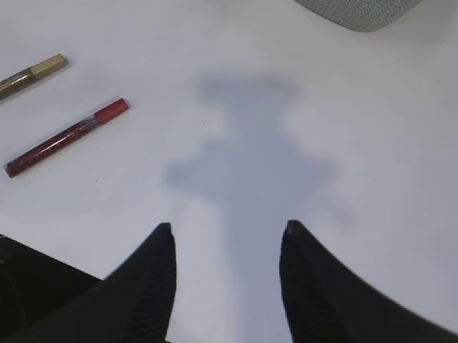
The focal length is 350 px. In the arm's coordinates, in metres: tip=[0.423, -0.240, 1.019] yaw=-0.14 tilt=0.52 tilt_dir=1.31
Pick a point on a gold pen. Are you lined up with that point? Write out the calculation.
Gold pen: at (26, 78)
Spot straight below the gripper: (207, 204)
Error right in the image ~ -0.180 m
Error up in the image ~ 0.129 m
Image right, in the arm's axes = (cos(yaw), sin(yaw)) = (cos(-0.14), sin(-0.14)) = (0.990, -0.140)
Image up, in the arm's axes = (-sin(yaw), cos(yaw)) = (0.140, 0.990)
Move = error right * image right + error up * image up = -0.180 * (0.990, -0.140) + 0.129 * (0.140, 0.990) = (-0.160, 0.153) m
Goal = tip + move = (0.423, -0.240) + (-0.160, 0.153) = (0.263, -0.087) m
Distance to move = sqrt((-0.160)**2 + 0.153**2) = 0.221 m
Lined up (within 0.02 m)? 0.221 >= 0.02, so no
